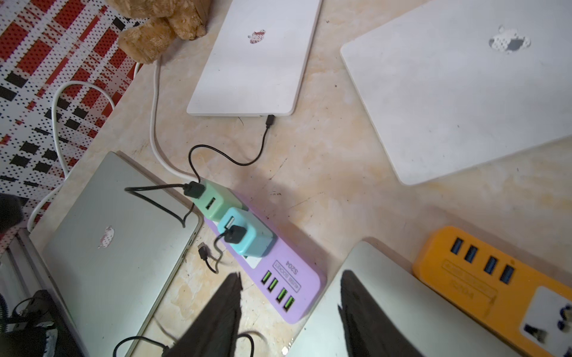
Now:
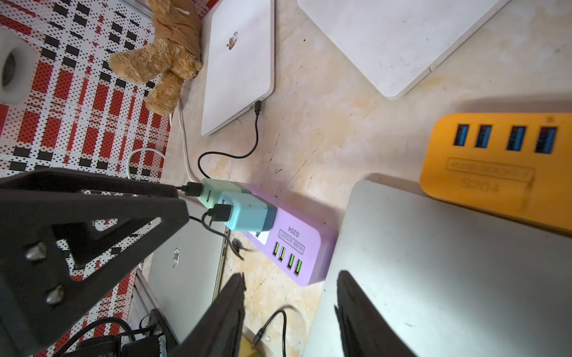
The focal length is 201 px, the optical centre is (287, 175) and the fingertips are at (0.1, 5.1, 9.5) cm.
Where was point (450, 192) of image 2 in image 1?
[439, 285]
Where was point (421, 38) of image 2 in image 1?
[439, 153]
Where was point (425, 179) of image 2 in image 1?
[424, 268]
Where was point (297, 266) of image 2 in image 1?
[286, 301]
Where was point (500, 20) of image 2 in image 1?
[488, 169]
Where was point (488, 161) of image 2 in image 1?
[470, 273]
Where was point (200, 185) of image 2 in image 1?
[203, 188]
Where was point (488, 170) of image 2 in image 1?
[469, 280]
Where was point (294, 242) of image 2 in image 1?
[290, 278]
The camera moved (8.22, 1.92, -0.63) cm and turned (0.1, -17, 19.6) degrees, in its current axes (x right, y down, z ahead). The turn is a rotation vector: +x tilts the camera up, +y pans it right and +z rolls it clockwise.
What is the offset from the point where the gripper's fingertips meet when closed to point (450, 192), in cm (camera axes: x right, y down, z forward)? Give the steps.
In image 1: (439, 285)
Lens distortion: small
Without the rotation = (439, 285) rotated by (-0.1, 17, -19.6) degrees = (611, 236)
Disparity in x = 611 - 450 = 161 px
Pixels from centre = 611 - 287 = 324 px
Depth = (focal length · move right - pixels from centre · move ahead) / disparity = (201 · 8.22 - 324 · (-0.63)) / 161 = (1652.22 - (-204.12)) / 161 = 1856.34 / 161 = 11.5 cm
Right of the camera = (x - centre x) · depth / focal length = (450 - 287) · 11.5 / 201 = 9.3 cm
Down from the camera = (y - centre y) · depth / focal length = (192 - 175) · 11.5 / 201 = 1.0 cm
From the fingertips = (right, down, depth) - fingertips = (9.3, 1.0, 11.5) - (0.1, 5.1, 9.5) = (9.2, -4.1, 2.0) cm
Between the fingers? no
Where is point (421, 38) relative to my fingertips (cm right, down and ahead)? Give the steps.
In image 1: (439, 153)
Lens distortion: small
Without the rotation = (439, 153) rotated by (-0.1, 17, -19.6) degrees = (538, 67)
Disparity in x = 538 - 421 = 117 px
Pixels from centre = 538 - 287 = 251 px
Depth = (focal length · move right - pixels from centre · move ahead) / disparity = (201 · 8.22 - 251 · (-0.63)) / 117 = (1652.22 - (-158.13)) / 117 = 1810.35 / 117 = 15.5 cm
Right of the camera ≈ 10.4 cm
Down from the camera ≈ -9.9 cm
From the fingertips = (right, down, depth) - fingertips = (10.4, -9.9, 15.5) - (0.1, 5.1, 9.5) = (10.3, -15.0, 6.0) cm
Between the fingers? no
